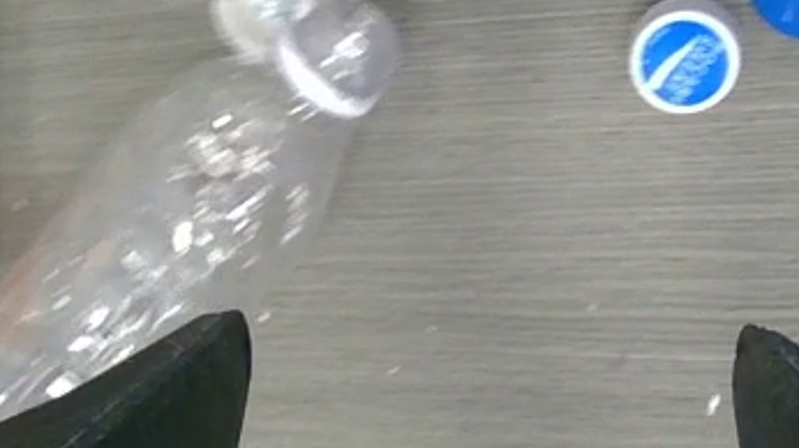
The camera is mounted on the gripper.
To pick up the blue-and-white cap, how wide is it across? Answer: Roughly 1.2 inches.
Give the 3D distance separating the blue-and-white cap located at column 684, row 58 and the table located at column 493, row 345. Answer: Roughly 4.8 inches.
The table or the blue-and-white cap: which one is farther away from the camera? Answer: The table.
